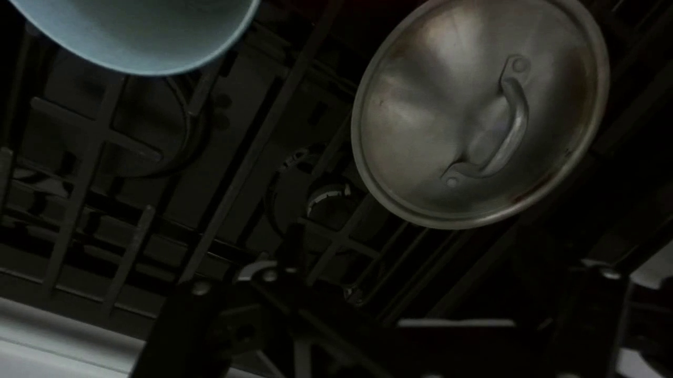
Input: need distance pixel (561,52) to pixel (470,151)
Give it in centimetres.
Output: Around 9 centimetres
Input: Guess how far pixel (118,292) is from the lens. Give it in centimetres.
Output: Around 36 centimetres
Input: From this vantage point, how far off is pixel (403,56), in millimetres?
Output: Around 267 millimetres
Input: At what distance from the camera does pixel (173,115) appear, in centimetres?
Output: Around 31 centimetres
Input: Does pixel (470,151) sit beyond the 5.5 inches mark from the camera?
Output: Yes
